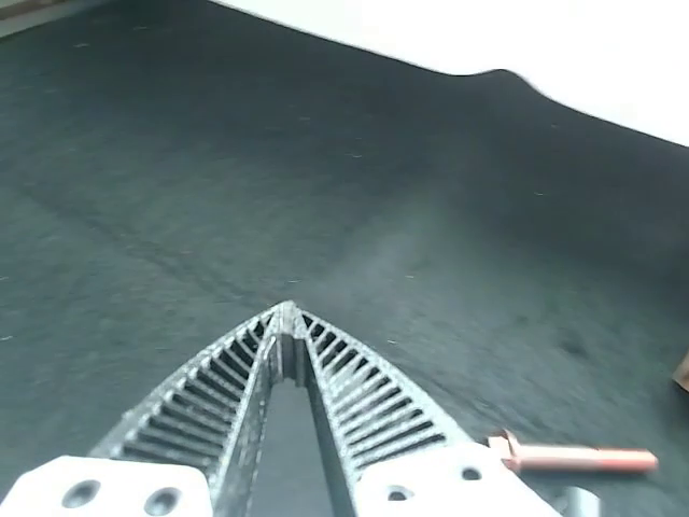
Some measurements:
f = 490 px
### Which one is farther, camera-wise: the single bolt at (571, 460) or the point at (370, 52)?
The point at (370, 52)

### If I drew a straight line from the point at (171, 83) to the single bolt at (571, 460), how long would it be?
31.5 cm

### Report the depth value at the point at (514, 78).
40.4 cm

### Give me the range from the camera to the point at (523, 413).
20.6 cm

### From the camera's viewpoint, is the point at (462, 57) closer in than the point at (171, 83)? Answer yes or no.
No

### Is the point at (44, 108) in excess of 24 cm from the lens? Answer yes or no.
Yes

### What's the distance from my viewpoint to the point at (234, 147)?
29.3 cm

### If I drew a straight line from the point at (44, 108) to the point at (370, 52), how long would it be?
24.2 cm

